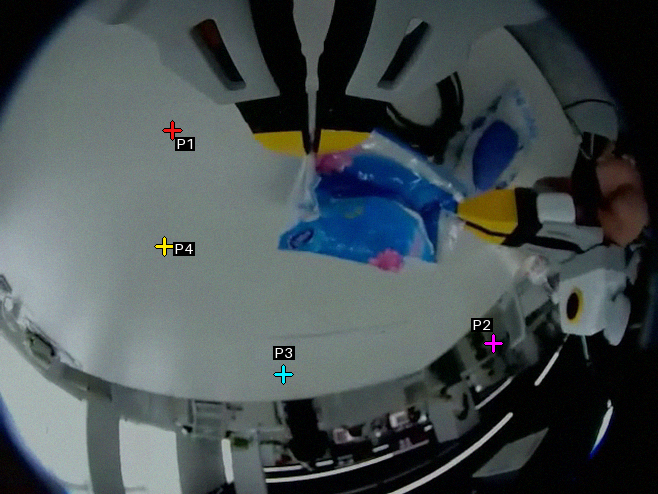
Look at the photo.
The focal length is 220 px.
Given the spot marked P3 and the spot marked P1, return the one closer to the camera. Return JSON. {"answer": "spot marked P1"}
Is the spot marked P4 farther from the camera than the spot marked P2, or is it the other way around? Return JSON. {"answer": "spot marked P2"}
